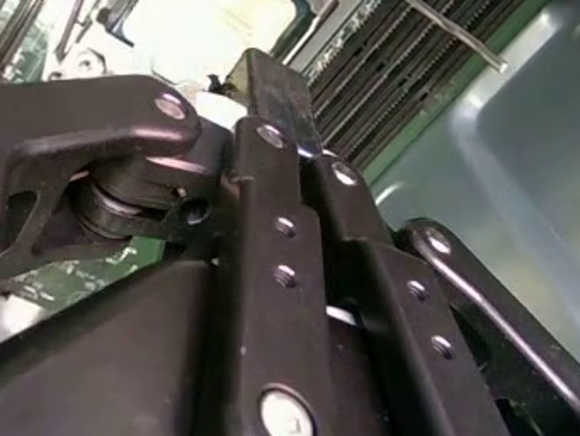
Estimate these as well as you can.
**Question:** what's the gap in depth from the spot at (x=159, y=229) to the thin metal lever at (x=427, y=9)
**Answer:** 4.2 in

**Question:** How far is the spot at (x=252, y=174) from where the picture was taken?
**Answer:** 4.1 in

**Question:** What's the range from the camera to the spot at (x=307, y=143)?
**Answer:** 5.3 in

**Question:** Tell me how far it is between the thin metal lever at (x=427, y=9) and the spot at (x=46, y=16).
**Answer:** 4.8 in

